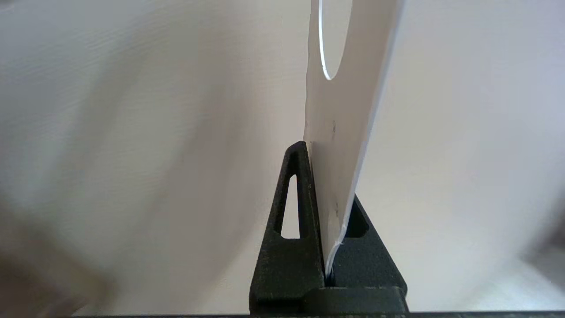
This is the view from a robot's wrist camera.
The depth of the spot at pixel [487, 67] is twenty-seven centimetres.
The real-world distance between the spot at pixel [540, 41] and the spot at pixel [419, 93] is approximately seventeen centimetres.
The camera is separated from the spot at pixel [406, 39] by twenty-one centimetres.
From where the picture was taken, the spot at pixel [511, 73] is about thirty centimetres away.
Given the spot at pixel [419, 93] and the spot at pixel [540, 41], the farther one from the lens is the spot at pixel [540, 41].
Comparing the spot at pixel [489, 48] and the spot at pixel [278, 145], the more distant object is the spot at pixel [489, 48].
